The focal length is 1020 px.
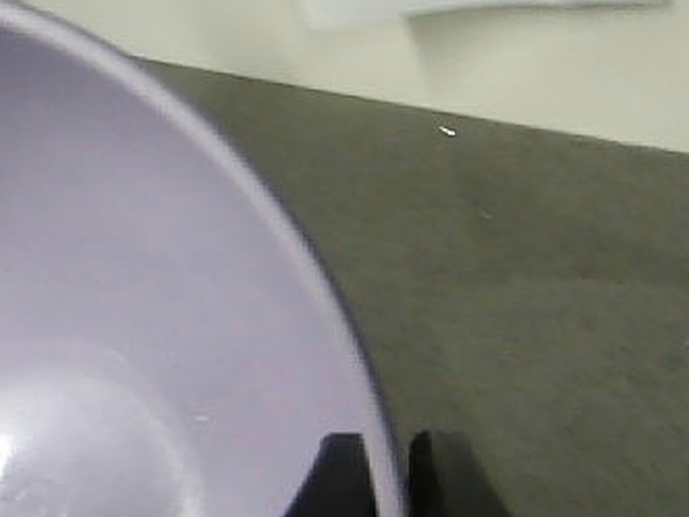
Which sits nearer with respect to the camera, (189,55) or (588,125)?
(588,125)

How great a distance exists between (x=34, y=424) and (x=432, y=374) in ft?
1.409

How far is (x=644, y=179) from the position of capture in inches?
25.10

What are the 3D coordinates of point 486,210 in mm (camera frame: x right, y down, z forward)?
(93, -30, 661)

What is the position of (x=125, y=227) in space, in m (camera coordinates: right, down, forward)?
(-0.031, -0.004, 0.147)

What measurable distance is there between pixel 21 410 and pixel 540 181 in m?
0.538

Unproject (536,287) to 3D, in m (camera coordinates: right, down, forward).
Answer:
(0.114, 0.018, 0.602)

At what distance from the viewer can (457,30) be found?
2.227 feet

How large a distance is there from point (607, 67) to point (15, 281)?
530 mm

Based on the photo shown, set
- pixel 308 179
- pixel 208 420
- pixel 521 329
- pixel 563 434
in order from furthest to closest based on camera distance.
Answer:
pixel 308 179
pixel 521 329
pixel 563 434
pixel 208 420

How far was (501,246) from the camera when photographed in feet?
2.084

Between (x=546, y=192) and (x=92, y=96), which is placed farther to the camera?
(x=546, y=192)

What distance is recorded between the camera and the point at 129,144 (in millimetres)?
136

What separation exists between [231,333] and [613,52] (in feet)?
1.718

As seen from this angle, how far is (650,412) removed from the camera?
52.1cm

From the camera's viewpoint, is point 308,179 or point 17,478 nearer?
point 17,478

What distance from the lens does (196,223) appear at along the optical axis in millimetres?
140

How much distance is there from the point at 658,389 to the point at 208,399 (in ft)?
1.383

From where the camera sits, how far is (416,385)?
1.893 feet

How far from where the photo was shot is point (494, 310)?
59.9cm

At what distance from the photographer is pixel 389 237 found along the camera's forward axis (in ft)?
2.201

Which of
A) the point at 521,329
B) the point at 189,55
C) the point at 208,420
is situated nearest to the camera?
the point at 208,420

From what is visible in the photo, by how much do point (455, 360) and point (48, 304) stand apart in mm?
439
